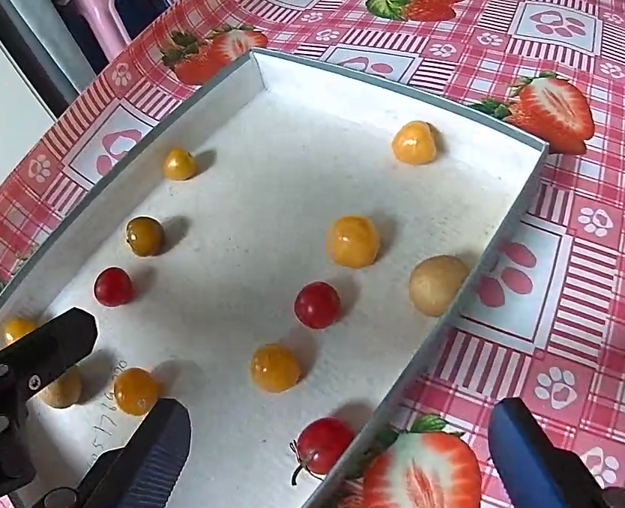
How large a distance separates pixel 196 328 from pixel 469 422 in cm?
13.6

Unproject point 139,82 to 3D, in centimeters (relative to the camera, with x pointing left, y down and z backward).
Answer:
(13.6, -13.6, -32.8)

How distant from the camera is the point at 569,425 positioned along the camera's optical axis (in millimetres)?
161

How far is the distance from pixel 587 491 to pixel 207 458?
0.527 ft

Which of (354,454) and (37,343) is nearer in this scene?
(37,343)

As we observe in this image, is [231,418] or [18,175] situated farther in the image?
[18,175]

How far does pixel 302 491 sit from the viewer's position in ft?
0.560

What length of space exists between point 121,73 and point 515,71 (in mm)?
288

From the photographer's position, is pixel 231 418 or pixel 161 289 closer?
pixel 231 418

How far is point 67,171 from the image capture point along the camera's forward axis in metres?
0.296

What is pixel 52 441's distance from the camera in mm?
205

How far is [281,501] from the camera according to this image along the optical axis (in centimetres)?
16.9

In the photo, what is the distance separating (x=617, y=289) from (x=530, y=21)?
0.249 m

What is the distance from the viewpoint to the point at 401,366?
0.623 ft

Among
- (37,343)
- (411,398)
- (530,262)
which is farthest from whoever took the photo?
(530,262)

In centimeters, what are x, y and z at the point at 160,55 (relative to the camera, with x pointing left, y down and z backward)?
(12.4, -16.2, -33.7)

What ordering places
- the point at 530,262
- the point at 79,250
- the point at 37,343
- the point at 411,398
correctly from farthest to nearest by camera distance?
the point at 79,250 → the point at 530,262 → the point at 411,398 → the point at 37,343

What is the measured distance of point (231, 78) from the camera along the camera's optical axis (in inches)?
11.73

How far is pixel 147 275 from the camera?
249mm

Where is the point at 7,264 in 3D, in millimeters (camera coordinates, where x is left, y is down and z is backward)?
(211, 3, -268)

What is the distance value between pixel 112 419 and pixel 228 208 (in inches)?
5.22

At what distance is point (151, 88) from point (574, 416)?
355 mm

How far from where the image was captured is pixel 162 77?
33.9cm
